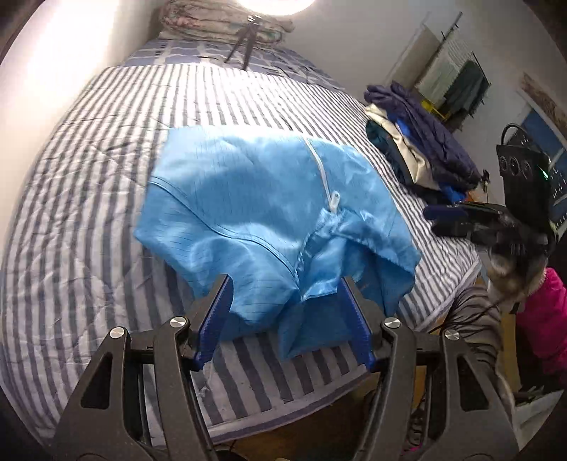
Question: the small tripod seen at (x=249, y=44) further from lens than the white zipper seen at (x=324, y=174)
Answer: yes

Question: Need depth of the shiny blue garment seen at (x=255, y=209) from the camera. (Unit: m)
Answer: The depth is 0.199 m.

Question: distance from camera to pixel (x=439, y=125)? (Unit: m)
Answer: Somewhere near 0.381 m.

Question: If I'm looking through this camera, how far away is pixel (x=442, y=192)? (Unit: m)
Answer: Pixel (x=442, y=192) sits about 0.408 m away.

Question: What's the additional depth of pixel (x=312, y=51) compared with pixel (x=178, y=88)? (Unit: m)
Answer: by 1.076 m

